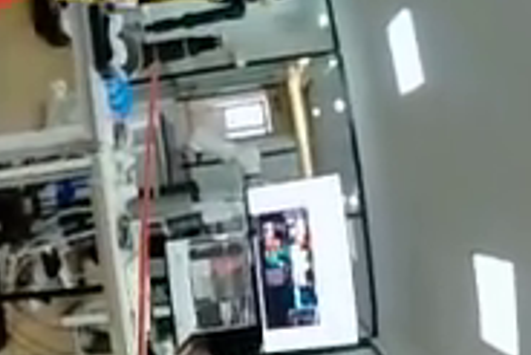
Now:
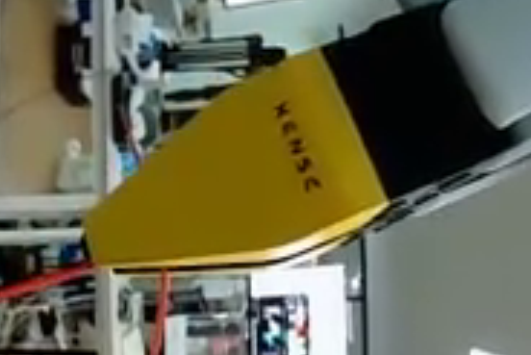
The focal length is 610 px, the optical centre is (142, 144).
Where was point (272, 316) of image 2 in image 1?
[273, 232]
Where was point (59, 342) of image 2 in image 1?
[64, 282]
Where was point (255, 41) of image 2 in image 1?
out of view
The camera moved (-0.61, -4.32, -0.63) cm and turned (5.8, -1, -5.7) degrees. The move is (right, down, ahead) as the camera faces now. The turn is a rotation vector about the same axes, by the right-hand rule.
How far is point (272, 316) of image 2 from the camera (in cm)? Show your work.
Same point in image 1: (273, 232)
Lens distortion: too large to triangulate
Depth by eye ≈ 209.5 cm
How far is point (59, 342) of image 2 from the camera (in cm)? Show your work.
Same point in image 1: (64, 282)
Lens distortion: too large to triangulate
Depth by eye ≈ 311.2 cm
